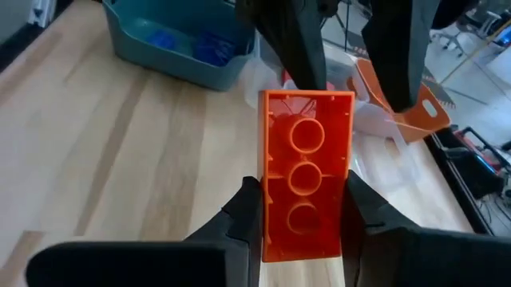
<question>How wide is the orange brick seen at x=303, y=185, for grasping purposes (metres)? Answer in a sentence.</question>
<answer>Measured across, the orange brick seen at x=303, y=185 comes to 0.030 metres.</answer>
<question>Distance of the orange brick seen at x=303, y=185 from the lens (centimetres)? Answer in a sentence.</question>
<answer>The orange brick seen at x=303, y=185 sits 9.0 centimetres from the camera.</answer>
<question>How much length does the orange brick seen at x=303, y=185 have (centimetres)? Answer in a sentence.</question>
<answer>The physical length of the orange brick seen at x=303, y=185 comes to roughly 6.0 centimetres.</answer>
